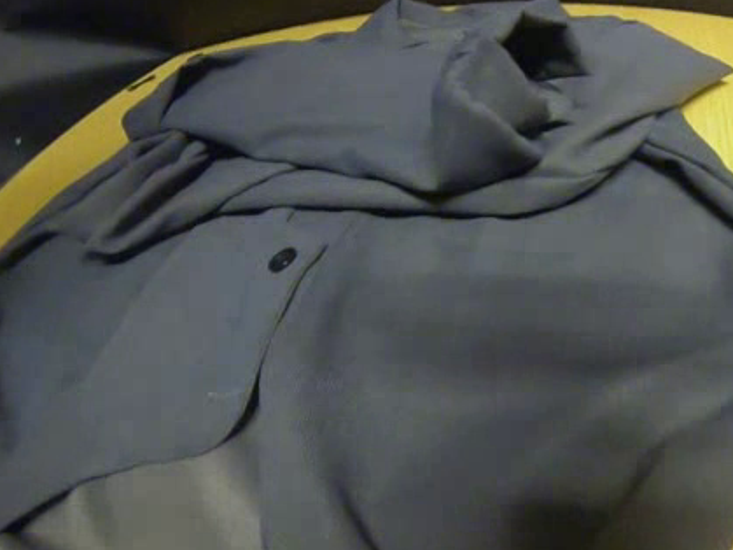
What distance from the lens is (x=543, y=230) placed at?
0.819 ft

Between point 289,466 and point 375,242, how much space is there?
131 mm

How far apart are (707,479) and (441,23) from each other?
1.867 feet

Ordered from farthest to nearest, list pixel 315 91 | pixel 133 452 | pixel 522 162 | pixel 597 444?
1. pixel 315 91
2. pixel 522 162
3. pixel 133 452
4. pixel 597 444

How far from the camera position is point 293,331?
0.773ft

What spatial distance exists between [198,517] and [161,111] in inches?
12.60

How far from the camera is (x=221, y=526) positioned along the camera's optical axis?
0.175m

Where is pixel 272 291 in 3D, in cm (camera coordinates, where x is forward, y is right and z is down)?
(26.2, -4.5, 0.7)

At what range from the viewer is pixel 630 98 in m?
0.283

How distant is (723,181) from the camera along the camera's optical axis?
0.733ft

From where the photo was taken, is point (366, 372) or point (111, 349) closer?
point (366, 372)

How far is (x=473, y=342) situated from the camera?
20.4cm

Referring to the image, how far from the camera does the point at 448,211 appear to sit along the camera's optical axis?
27.4cm

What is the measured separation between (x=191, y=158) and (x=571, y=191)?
256 millimetres

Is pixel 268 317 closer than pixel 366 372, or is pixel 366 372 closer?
pixel 366 372

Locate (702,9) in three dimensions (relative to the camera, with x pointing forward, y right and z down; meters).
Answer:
(0.494, 0.323, -0.367)

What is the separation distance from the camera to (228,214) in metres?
0.341

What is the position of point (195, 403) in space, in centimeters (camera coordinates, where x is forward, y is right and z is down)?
(22.2, -7.4, 5.4)

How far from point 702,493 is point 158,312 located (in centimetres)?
26.3

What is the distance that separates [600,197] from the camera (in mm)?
259

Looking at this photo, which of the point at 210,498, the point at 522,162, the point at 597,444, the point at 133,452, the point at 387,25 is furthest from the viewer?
the point at 387,25

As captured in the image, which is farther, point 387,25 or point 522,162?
point 387,25

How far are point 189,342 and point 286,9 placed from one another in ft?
2.107
